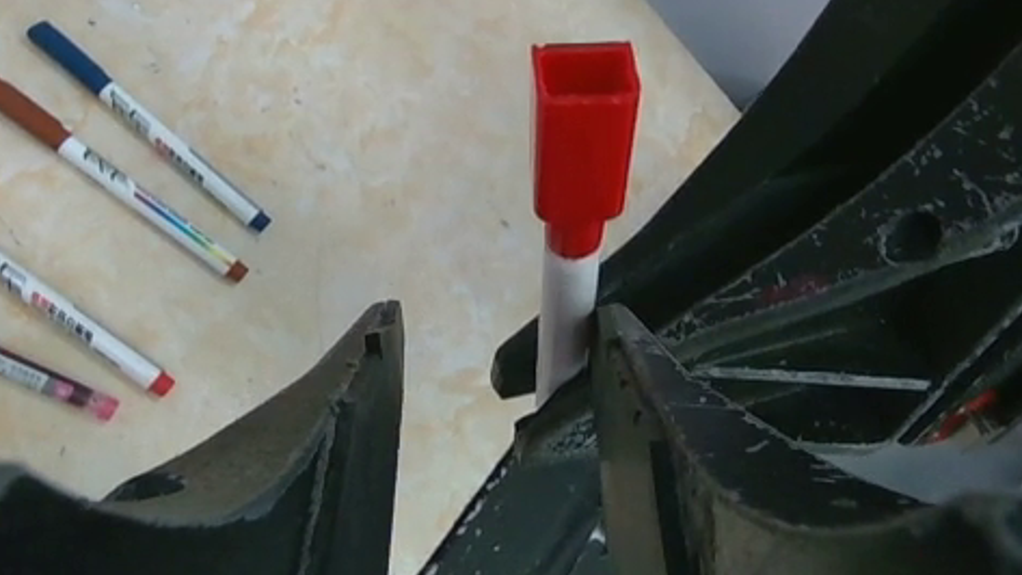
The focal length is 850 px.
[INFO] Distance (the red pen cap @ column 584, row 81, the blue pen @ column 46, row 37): 365 mm
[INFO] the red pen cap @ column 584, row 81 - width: 13 mm
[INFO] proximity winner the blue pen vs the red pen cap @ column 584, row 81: the red pen cap
